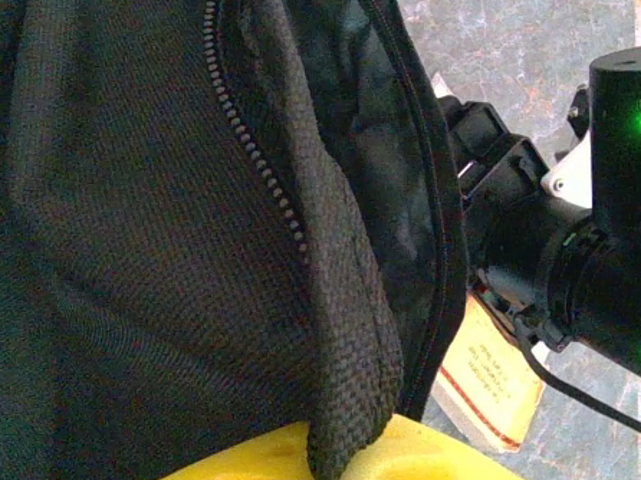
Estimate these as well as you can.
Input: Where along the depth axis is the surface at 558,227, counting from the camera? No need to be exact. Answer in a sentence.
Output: The depth of the surface at 558,227 is 0.25m.
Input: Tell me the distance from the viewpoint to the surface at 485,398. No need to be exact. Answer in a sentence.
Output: From where the picture was taken, the surface at 485,398 is about 0.39m away.
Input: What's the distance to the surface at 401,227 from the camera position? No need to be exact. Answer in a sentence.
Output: As far as I can tell, the surface at 401,227 is 0.25m from the camera.
